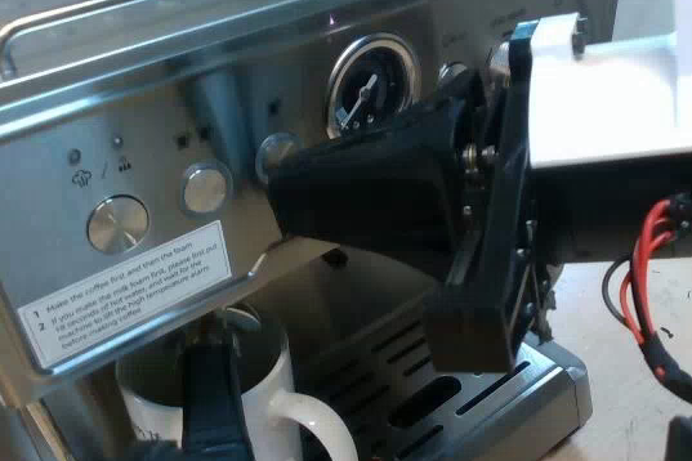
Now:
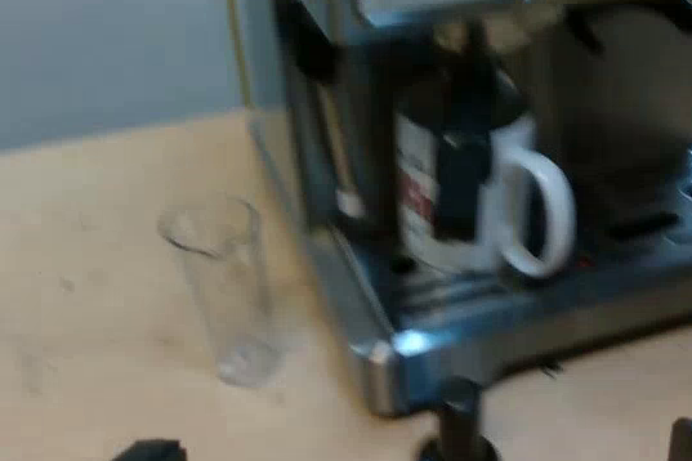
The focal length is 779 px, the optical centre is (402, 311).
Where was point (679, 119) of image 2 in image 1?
hidden
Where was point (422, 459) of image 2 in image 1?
out of view
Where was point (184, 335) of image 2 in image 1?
out of view
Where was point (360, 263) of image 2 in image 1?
out of view
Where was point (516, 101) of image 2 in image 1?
[259, 337]
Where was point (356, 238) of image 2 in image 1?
out of view
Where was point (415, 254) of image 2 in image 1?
out of view
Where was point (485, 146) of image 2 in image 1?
out of view
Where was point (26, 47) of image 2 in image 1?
out of view
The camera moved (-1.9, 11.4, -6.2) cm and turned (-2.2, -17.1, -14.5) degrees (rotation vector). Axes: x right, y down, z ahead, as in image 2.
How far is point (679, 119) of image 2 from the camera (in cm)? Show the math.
Match in image 1: hidden, so can't triangulate
Depth by eye ≈ 57.9 cm
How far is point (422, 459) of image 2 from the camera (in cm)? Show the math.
Match in image 1: out of view, so can't triangulate
Depth by eye ≈ 44.4 cm
